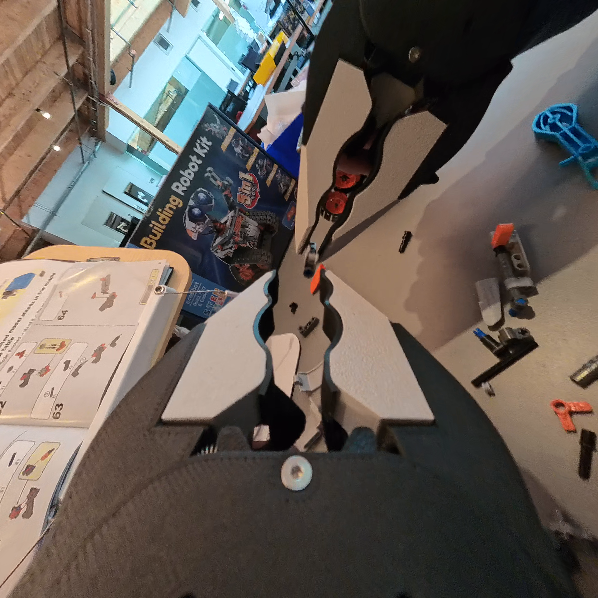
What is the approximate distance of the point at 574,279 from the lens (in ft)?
0.533

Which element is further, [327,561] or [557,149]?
[557,149]

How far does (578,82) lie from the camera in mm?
213

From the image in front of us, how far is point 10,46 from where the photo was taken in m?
3.069

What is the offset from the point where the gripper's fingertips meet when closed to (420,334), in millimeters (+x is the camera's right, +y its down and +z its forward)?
(108, 47, 72)

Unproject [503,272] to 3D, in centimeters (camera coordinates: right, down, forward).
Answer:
(15.1, -2.0, 18.5)

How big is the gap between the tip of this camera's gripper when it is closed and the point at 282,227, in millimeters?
348

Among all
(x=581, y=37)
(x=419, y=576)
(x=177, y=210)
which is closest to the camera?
(x=419, y=576)

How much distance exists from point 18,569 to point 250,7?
677.4 centimetres

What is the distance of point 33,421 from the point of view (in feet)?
0.704

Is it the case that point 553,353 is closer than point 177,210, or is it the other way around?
point 553,353

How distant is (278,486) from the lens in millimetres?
47

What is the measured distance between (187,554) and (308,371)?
26.5 centimetres

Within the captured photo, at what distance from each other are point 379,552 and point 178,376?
0.201 ft

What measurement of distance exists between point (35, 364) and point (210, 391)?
29.1cm

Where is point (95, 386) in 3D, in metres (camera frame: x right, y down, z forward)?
(-0.181, 0.078, 0.223)

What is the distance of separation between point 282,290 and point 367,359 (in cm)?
36.2

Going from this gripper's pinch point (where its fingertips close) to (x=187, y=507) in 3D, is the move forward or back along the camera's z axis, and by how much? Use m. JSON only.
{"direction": "back", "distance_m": 0.107}

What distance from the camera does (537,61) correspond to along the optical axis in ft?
0.829

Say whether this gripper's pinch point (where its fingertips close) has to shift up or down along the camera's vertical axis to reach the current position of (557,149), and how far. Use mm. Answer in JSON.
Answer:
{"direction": "up", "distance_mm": 106}

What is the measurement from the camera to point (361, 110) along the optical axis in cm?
12.9

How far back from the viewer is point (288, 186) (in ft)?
1.577

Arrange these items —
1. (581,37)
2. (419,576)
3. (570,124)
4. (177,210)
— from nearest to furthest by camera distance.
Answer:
(419,576), (570,124), (581,37), (177,210)

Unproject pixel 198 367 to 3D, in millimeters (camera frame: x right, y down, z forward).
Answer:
(-30, 21, 76)

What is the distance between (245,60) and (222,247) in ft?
12.477

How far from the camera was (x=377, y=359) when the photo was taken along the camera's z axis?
7.9 cm

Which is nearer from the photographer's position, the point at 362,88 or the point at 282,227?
the point at 362,88
